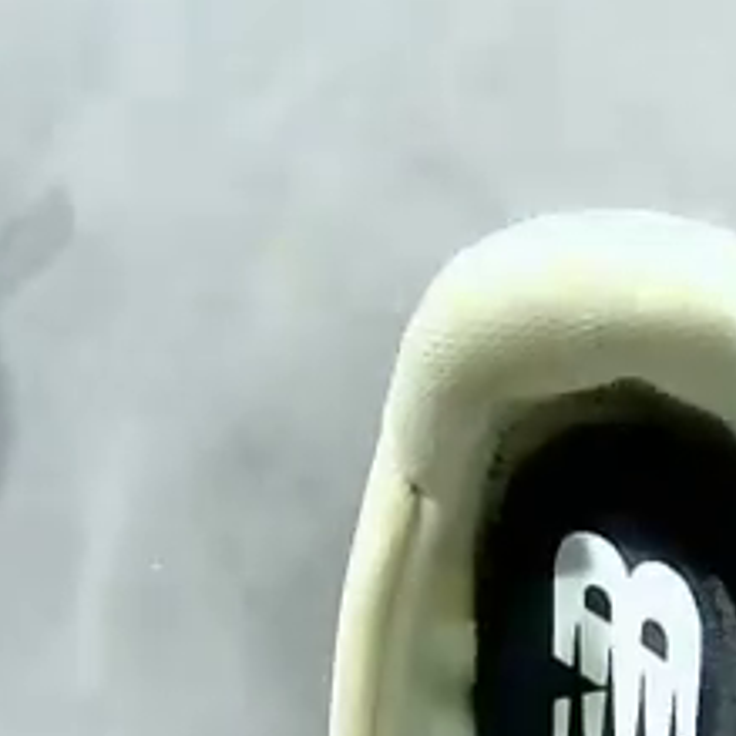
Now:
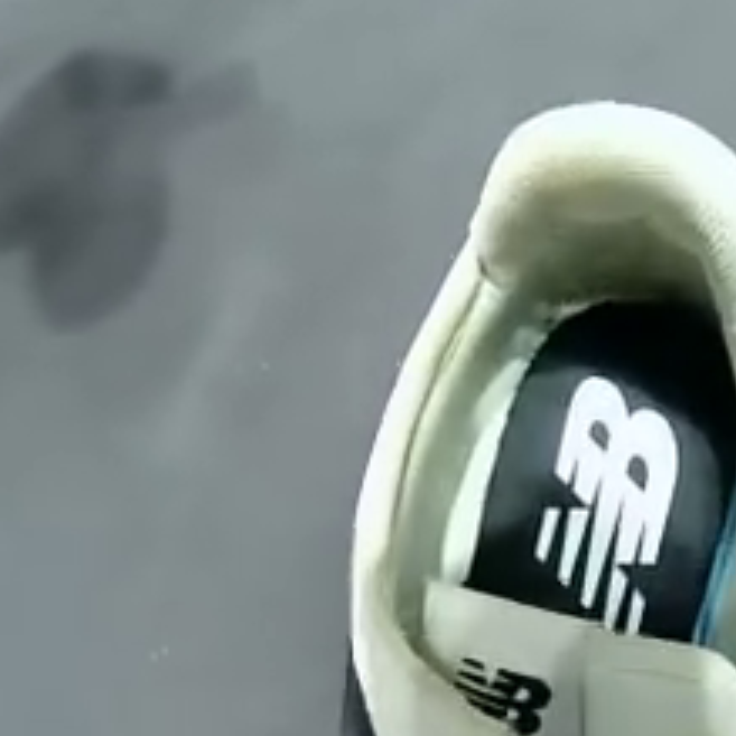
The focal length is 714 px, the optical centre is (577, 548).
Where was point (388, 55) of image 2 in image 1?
[216, 144]
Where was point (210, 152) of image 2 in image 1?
[42, 303]
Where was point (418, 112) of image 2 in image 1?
[264, 206]
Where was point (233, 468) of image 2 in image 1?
[158, 677]
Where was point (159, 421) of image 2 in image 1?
[63, 636]
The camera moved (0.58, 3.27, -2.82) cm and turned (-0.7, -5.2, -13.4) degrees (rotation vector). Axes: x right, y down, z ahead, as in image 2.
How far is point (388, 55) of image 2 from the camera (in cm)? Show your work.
In image 1: (216, 144)
Lens distortion: too large to triangulate
Estimated depth ≈ 21.2 cm
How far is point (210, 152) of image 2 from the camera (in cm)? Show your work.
In image 1: (42, 303)
Lens distortion: too large to triangulate
Estimated depth ≈ 21.3 cm
